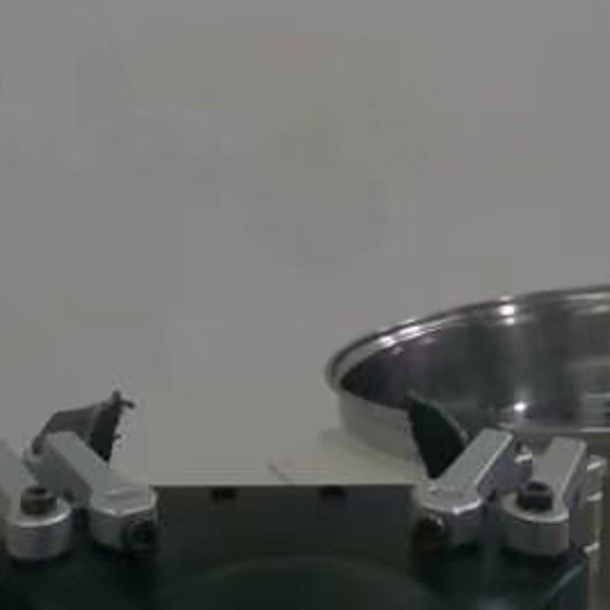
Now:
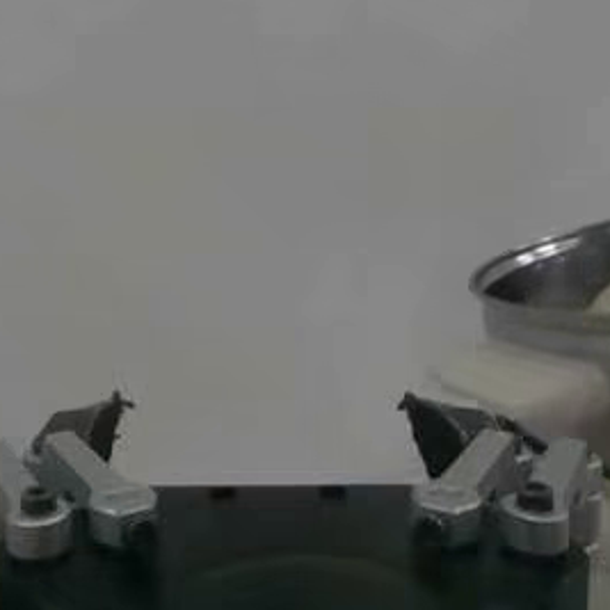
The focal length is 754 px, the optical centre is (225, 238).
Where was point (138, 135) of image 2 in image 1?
[20, 181]
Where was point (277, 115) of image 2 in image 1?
[166, 169]
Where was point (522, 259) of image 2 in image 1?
[384, 341]
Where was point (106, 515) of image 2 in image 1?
on the gripper
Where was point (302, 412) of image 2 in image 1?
[179, 474]
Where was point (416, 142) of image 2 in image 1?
[306, 205]
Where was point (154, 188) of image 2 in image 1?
[34, 236]
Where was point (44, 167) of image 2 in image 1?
out of view
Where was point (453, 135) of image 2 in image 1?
[342, 200]
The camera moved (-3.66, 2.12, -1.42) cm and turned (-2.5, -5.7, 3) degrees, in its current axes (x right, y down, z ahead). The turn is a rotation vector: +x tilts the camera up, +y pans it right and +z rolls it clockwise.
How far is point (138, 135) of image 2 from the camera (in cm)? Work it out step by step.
In image 1: (20, 181)
Lens distortion: small
Corrected for the turn = (20, 181) rotated by (2.5, 5.7, -3) degrees = (95, 158)
Disparity in x = 95 - 138 = -43 px
Pixels from centre = 95 - 225 = -130 px
Depth = (focal length * move right - pixels from centre * move ahead) / disparity = (754 * (-3.66) - (-130) * (-1.42)) / (-43) = (-2759.64 - 184.6) / (-43) = -2944.24 / (-43) = 68.5 cm
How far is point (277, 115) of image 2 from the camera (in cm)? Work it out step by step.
In image 1: (166, 169)
Lens distortion: small
Corrected for the turn = (166, 169) rotated by (2.5, 5.7, -3) degrees = (237, 137)
Disparity in x = 237 - 277 = -40 px
Pixels from centre = 237 - 225 = 12 px
Depth = (focal length * move right - pixels from centre * move ahead) / disparity = (754 * (-3.66) - 12 * (-1.42)) / (-40) = (-2759.64 - (-17.04)) / (-40) = -2742.6 / (-40) = 68.6 cm
